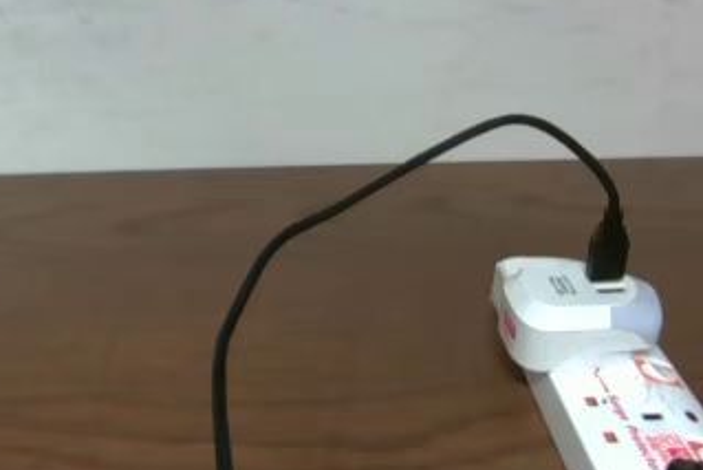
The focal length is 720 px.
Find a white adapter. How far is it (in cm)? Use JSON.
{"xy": [622, 411], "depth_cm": 30.7}
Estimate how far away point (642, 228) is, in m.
0.501
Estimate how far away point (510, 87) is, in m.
0.576
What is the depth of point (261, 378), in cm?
37.4
